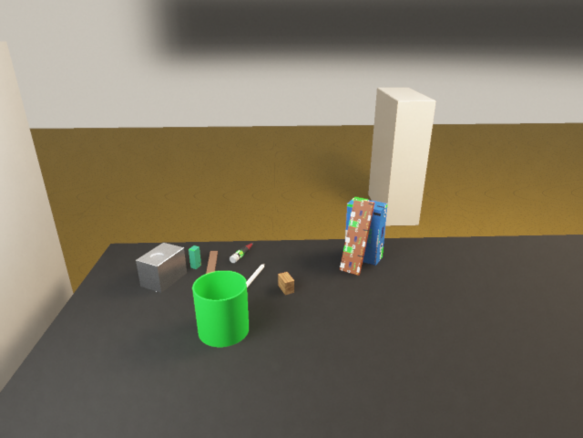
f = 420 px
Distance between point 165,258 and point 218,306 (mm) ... 244 mm
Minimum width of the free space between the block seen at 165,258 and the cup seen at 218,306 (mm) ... 144 mm
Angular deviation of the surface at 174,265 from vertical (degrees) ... 0°
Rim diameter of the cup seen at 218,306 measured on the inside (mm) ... 90 mm
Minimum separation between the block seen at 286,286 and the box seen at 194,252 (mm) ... 203 mm
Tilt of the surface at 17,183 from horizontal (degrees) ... 90°
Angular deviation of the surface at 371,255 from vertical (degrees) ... 1°
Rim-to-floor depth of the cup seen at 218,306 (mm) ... 95 mm
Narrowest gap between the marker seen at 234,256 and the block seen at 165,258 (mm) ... 103 mm
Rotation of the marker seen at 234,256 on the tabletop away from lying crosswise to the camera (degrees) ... 64°
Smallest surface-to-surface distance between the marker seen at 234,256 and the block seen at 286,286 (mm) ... 138 mm
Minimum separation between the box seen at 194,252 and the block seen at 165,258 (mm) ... 20 mm
